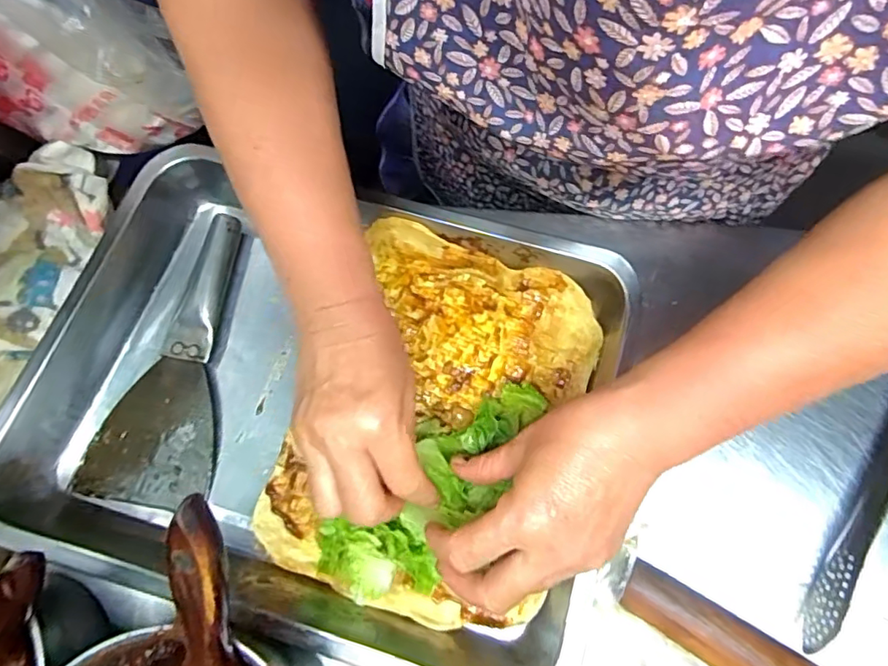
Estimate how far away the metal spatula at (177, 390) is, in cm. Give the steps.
Opposite edges: (238, 219), (85, 496)
True size: about 23.4 cm
Apparent size = sqrt((238 - 85)^2 + (496 - 219)^2) = 316 px
Focal length: about 540 px
Depth = focal length * true size / apparent size = 540 * 23.4 / 316 = 40.0 cm
